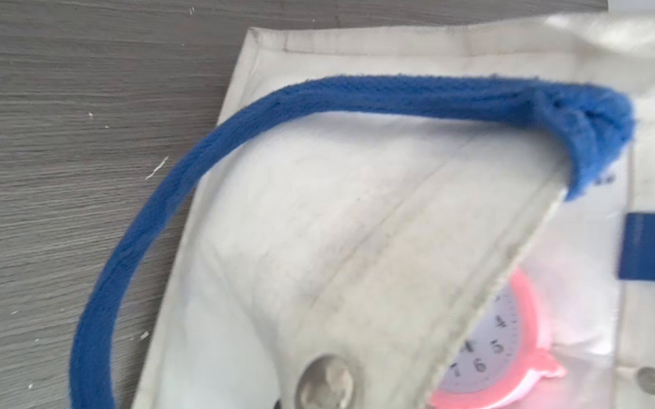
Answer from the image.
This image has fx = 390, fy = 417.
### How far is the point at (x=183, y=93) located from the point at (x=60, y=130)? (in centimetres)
9.2 centimeters

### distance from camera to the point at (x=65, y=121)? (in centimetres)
26.0 centimeters

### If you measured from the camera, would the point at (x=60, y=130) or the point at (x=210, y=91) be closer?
the point at (x=60, y=130)

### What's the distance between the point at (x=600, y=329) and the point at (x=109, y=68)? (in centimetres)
36.1 centimeters

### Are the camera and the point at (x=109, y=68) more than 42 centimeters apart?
no

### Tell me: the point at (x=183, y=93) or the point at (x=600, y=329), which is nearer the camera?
the point at (x=600, y=329)

